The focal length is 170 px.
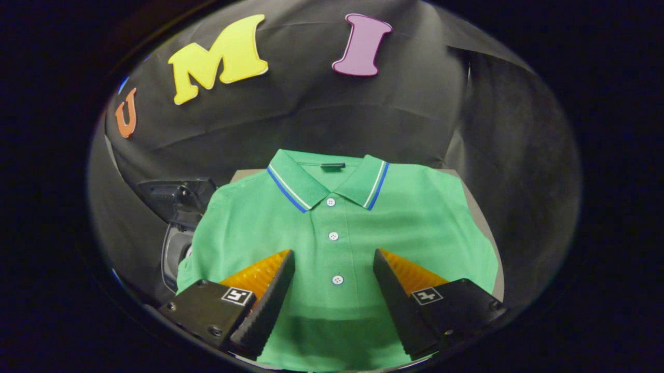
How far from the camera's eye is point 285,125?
0.478 metres

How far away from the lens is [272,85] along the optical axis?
1.190ft

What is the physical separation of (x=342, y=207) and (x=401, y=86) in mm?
443

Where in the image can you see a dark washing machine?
(177,218)

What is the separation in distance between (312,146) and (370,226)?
460mm

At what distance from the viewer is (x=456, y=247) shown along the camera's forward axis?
0.118 metres

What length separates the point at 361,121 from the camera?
1.558 feet

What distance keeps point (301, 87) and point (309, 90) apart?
0.027m

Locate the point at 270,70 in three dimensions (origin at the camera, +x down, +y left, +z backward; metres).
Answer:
(-0.379, 0.185, -0.319)

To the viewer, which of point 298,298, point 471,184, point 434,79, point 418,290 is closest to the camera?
point 418,290

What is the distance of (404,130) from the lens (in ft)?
1.512

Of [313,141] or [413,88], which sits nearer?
[413,88]

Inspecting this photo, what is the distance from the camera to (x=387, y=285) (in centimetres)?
9.0

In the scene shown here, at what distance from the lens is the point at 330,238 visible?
5.40 inches

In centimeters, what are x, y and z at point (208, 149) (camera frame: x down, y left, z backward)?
(-17.0, 49.3, -48.5)

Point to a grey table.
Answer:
(478, 215)

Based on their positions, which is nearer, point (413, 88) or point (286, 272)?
point (286, 272)

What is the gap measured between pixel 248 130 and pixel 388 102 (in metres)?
0.451

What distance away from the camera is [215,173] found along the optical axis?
0.568 m

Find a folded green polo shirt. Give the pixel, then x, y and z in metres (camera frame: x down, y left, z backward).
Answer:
(337, 227), at (0.040, -0.001, -0.145)
